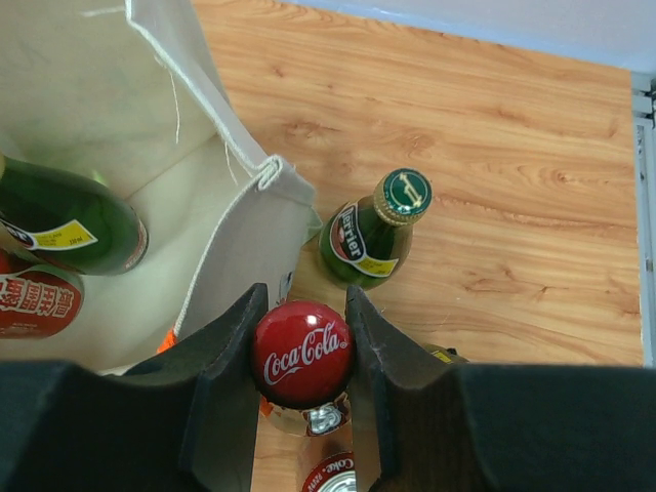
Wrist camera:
closer one? the spot at pixel x=306, y=31 / the green capped bottle at x=374, y=231 The green capped bottle at x=374, y=231.
Of the spot at pixel x=302, y=391 and the spot at pixel x=358, y=78, which has the smaller depth? The spot at pixel x=302, y=391.
Which one is farther, camera-wise: the spot at pixel x=560, y=239 or the spot at pixel x=241, y=351? The spot at pixel x=560, y=239.
Find the distance between the spot at pixel x=405, y=145 and the camera. 41.0 centimetres.
